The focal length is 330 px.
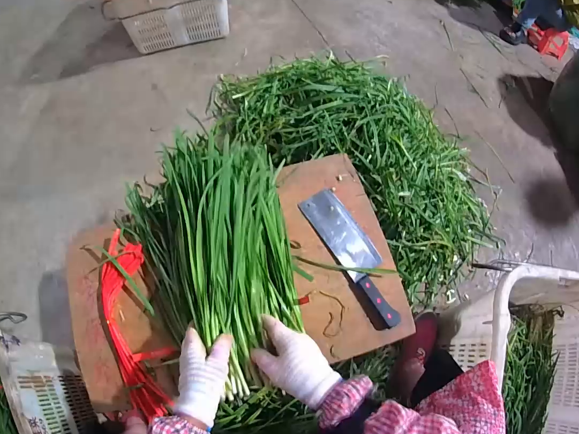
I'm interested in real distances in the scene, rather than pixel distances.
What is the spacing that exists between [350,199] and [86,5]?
2.06 m

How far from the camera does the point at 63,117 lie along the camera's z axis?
1.08m

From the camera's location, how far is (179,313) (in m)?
0.48

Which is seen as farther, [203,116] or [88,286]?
[203,116]

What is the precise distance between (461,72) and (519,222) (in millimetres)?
695

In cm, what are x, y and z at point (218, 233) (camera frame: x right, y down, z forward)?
(-10.6, 2.4, 48.6)

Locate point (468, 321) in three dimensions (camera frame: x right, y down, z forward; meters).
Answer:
(0.401, 0.215, 0.621)

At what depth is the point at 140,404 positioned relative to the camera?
449 millimetres

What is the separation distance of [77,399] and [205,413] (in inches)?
21.79

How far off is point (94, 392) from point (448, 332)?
799 millimetres

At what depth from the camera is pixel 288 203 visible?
60.8 cm

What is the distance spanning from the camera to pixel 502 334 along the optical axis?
0.46 metres

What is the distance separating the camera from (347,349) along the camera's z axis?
51.1 centimetres

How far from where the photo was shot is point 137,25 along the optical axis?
1.04 metres

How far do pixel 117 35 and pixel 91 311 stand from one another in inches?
53.08

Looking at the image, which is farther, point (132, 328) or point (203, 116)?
point (203, 116)

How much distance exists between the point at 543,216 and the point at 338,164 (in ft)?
2.97

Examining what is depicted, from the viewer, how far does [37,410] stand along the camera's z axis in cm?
44.1

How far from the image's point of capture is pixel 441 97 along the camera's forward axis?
3.743 feet

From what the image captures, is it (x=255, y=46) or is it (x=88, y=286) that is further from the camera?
(x=255, y=46)

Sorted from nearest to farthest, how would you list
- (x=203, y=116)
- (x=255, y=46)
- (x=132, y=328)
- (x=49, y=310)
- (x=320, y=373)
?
1. (x=320, y=373)
2. (x=132, y=328)
3. (x=49, y=310)
4. (x=203, y=116)
5. (x=255, y=46)

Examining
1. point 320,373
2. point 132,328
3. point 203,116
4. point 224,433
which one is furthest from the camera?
point 203,116

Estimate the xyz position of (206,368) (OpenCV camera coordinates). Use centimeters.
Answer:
(-9.8, 18.4, 36.2)
